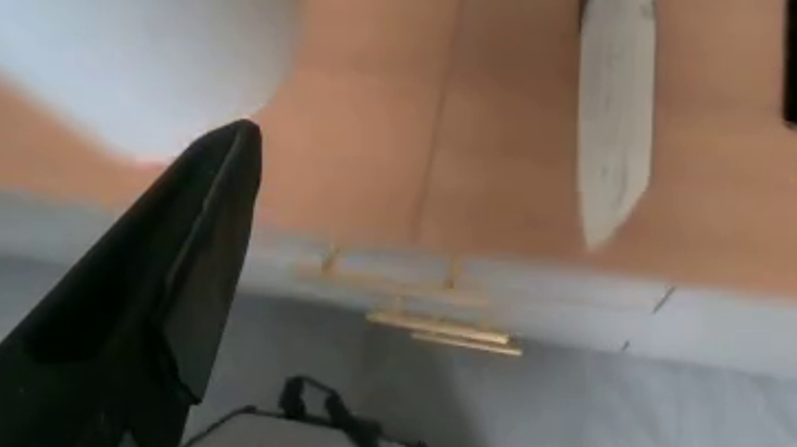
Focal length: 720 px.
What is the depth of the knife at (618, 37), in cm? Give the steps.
Real span ≈ 4.4 cm
Edge pixels: (581, 35), (656, 40)
Span in pixels = sqrt((656 - 581)^2 + (40 - 35)^2) = 75 px
Depth = focal length * real span / span in pixels = 720 * 4.4 / 75 = 42.2 cm
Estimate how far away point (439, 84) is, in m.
0.449
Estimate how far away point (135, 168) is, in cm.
45.2
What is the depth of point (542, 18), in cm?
45.8
